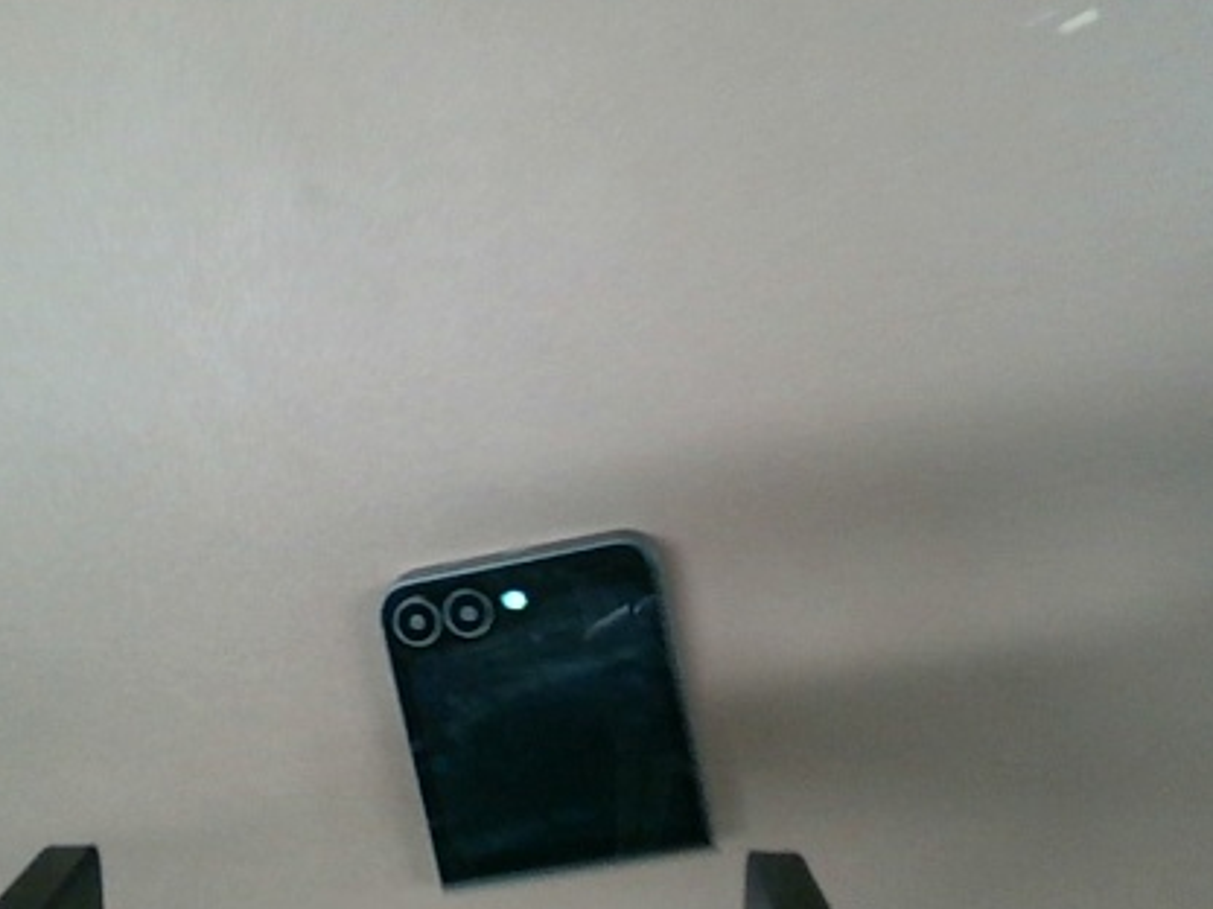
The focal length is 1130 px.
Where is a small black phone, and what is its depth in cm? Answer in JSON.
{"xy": [543, 706], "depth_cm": 29.0}
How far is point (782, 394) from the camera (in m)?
0.283
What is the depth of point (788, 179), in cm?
27.7
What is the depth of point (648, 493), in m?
0.290
